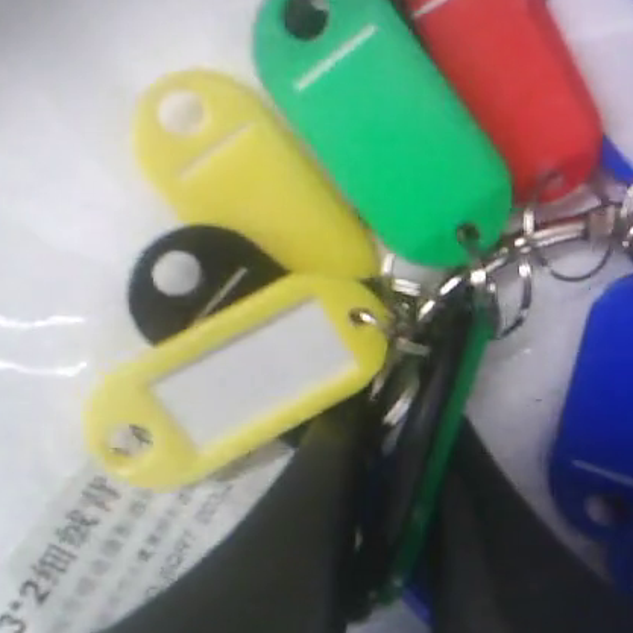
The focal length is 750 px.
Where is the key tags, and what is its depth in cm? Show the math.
Location: (381, 120)
Endpoints: (319, 160), (440, 72)
Size in the image = sqrt((440 - 319)^2 + (160 - 72)^2) = 150 px
Actual size ≈ 2.1 cm
Depth = focal length * actual size / size in the image = 750 * 2.1 / 150 = 10.5 cm
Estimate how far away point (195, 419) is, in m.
0.108
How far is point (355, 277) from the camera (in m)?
0.115
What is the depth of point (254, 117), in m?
0.112
